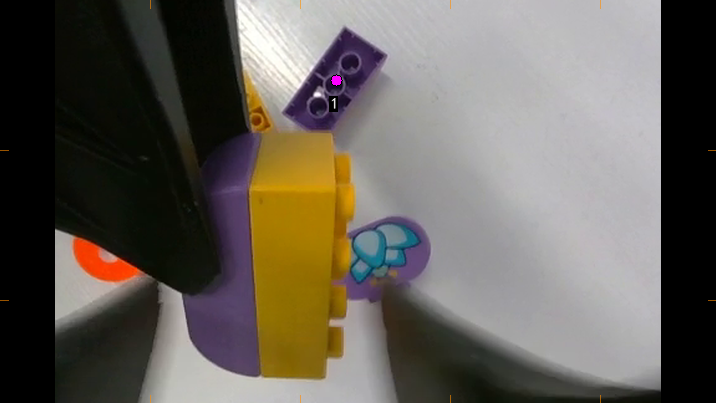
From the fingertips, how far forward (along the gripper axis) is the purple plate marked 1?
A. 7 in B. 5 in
A

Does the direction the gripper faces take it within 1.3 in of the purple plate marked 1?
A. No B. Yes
A

